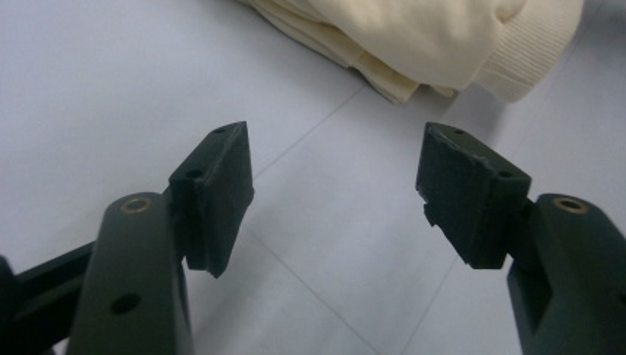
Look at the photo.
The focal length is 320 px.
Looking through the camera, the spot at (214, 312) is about 0.116 m away.
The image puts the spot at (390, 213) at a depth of 0.153 m.
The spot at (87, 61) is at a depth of 0.153 m.
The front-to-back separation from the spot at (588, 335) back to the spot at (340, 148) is 0.114 m.
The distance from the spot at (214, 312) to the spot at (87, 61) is 0.133 m.
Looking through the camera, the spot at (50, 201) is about 0.121 m away.
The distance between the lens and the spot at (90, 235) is 0.119 m.
